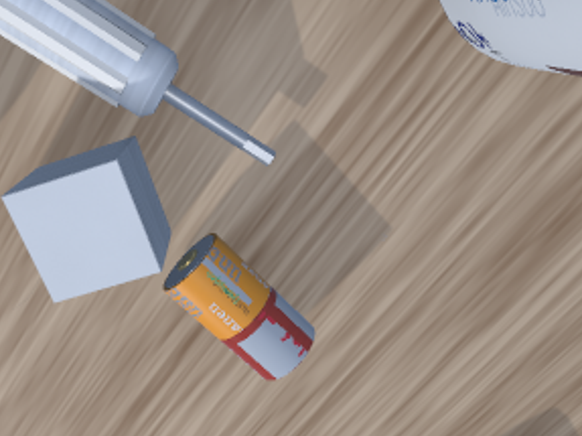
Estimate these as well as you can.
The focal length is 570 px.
Looking through the camera, the screwdriver @ (92, 41) is about 6 inches away.
In camera coordinates, the block @ (92, 220) has a depth of 6 inches.
Measured from the camera, point (185, 408) is 9 inches away.
Between the block @ (92, 220) and the battery @ (240, 309), the distance is 2 inches.
From the viewpoint of this photo, the battery @ (240, 309) is 7 inches away.
The camera's distance to point (441, 149) comes out to 8 inches.
Looking through the camera, point (140, 161) is about 7 inches away.
Relative to the camera, point (359, 136) sits at a depth of 8 inches.
